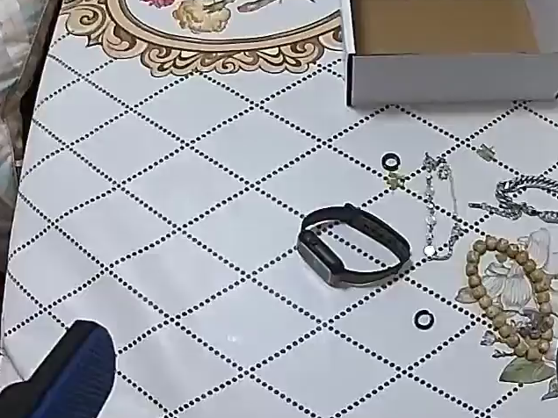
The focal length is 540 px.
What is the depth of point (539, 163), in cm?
40.0
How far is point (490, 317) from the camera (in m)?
0.352
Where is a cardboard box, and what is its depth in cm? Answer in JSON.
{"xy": [442, 16], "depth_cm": 45.2}
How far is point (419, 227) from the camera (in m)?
0.381
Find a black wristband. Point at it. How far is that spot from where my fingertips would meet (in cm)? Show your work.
Where the fingertips would meet: pixel (331, 308), depth: about 13.1 cm
Black wristband: pixel (325, 262), depth: about 36.4 cm
Ahead = object depth - fingertip depth = 36.4 - 13.1 = 23.3 cm
Right of the fingertips: about -0.5 cm
Down from the fingertips: about 3.0 cm
Straight-line distance = sqrt(ahead^2 + right^2 + down^2) = sqrt(23.3^2 + (-0.5)^2 + 3.0^2) = 23.5 cm
